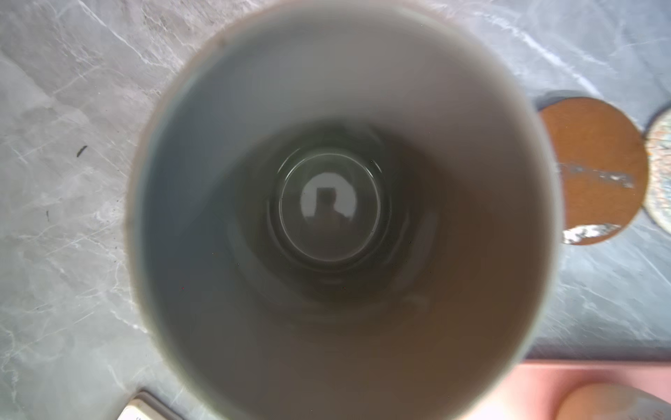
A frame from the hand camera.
- what depth is pixel 120,99 at
I need it in inches.
- 8.0 inches
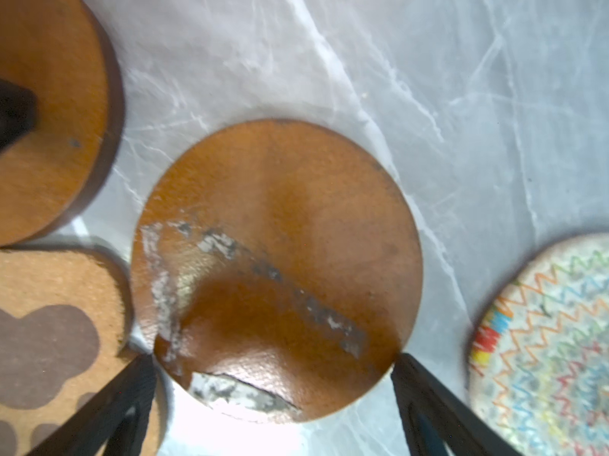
- what depth is pixel 345,391 at
I need it in inches.
- 4.0 inches
